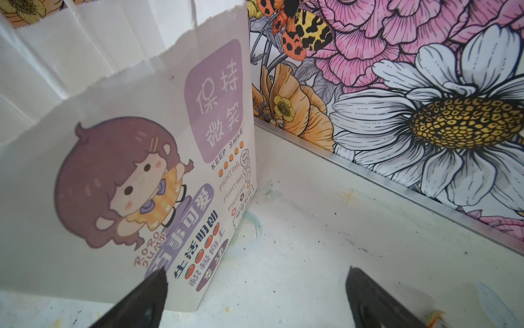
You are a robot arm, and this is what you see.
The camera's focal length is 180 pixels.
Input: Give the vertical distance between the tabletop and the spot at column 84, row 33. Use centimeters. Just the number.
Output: 25.8
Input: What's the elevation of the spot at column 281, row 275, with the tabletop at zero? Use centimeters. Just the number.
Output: 0.0
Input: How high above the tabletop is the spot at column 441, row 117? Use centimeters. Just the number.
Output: 12.7
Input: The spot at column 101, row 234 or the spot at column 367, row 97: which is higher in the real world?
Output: spot at column 101, row 234
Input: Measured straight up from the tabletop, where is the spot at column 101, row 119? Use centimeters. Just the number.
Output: 25.6
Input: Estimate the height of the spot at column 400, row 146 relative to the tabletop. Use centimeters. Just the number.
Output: 6.1
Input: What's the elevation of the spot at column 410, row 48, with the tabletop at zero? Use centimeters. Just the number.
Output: 19.5
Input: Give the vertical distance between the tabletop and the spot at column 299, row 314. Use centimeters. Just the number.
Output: 0.0
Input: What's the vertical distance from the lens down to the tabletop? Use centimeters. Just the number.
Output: 30.9
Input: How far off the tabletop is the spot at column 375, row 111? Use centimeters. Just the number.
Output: 10.4
